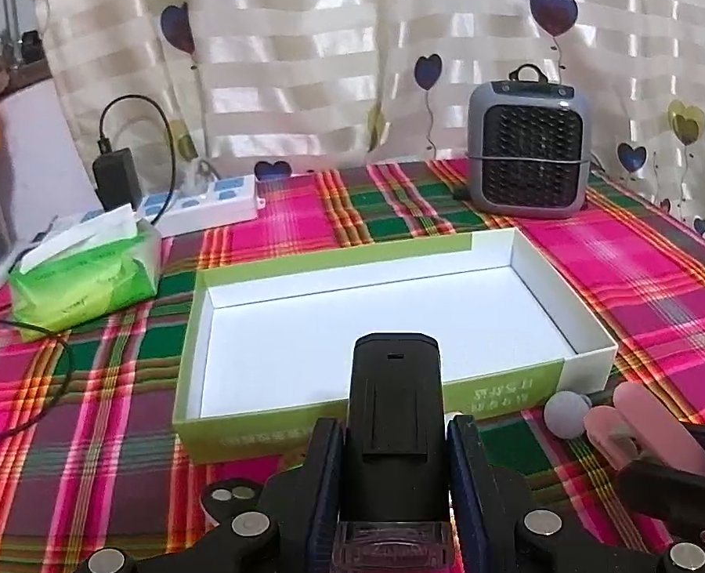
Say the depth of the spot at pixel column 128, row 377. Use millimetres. 304 mm
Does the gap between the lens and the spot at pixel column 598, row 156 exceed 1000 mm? no
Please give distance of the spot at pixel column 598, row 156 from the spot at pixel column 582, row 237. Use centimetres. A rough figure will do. 28 cm
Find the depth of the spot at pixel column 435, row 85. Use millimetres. 547 mm
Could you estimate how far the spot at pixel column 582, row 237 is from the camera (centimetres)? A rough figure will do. 42 cm
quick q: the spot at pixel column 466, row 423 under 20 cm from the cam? yes
